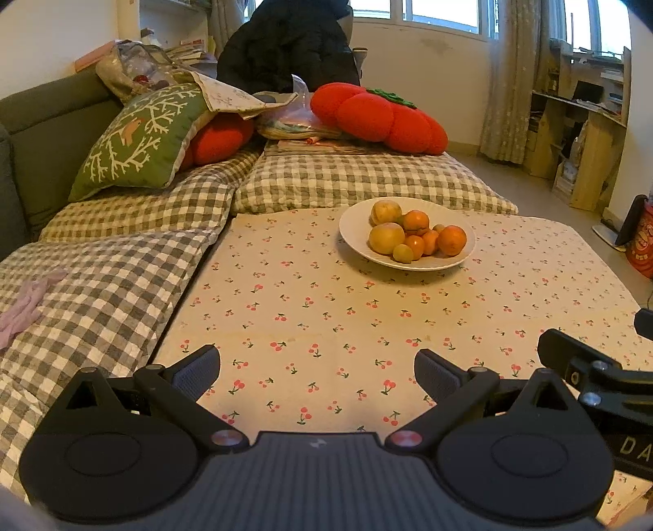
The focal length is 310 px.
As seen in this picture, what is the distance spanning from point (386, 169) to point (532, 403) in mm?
594

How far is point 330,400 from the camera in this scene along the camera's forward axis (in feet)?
0.913

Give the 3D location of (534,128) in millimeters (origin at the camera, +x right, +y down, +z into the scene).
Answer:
(1757, -1209, 1753)

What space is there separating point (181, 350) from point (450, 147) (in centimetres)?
260.1

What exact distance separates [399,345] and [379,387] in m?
0.061

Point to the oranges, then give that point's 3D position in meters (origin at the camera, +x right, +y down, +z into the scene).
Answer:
(451,240), at (0.182, -0.052, 0.383)

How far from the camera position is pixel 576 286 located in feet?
1.256

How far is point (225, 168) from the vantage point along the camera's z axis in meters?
0.637

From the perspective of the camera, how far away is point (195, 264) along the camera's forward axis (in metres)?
0.415

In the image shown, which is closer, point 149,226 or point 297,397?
point 297,397

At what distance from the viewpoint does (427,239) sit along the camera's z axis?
0.417 meters

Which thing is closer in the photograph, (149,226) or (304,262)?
(304,262)

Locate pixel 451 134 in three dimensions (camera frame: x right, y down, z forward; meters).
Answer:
(1.152, -1.227, 2.203)

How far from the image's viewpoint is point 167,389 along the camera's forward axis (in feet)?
0.256

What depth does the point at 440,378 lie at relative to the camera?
0.354ft

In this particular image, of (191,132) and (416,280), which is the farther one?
(191,132)

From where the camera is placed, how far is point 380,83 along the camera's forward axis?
2027 millimetres

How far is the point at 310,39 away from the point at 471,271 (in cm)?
125.0
